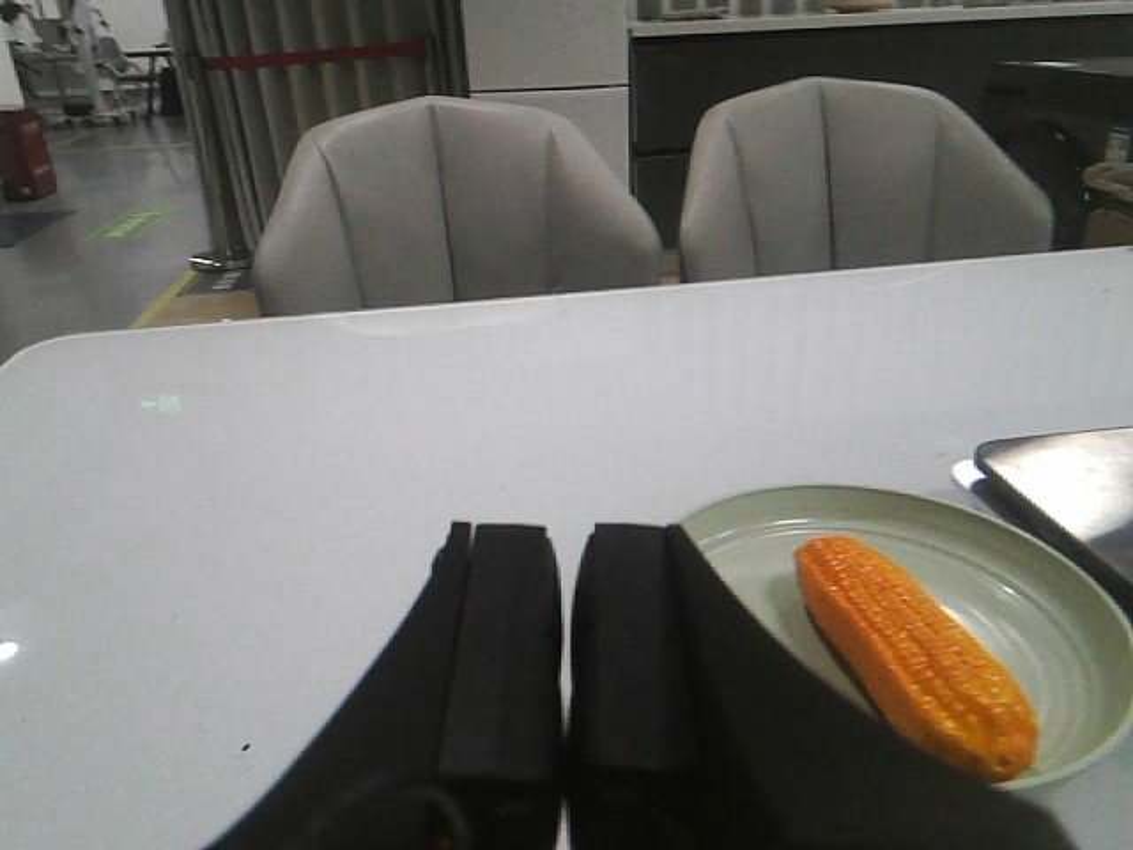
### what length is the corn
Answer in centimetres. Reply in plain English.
I'd guess 12.5cm.

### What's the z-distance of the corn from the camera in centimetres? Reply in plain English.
Close to 30.7cm.

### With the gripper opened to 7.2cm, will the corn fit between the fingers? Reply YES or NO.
YES

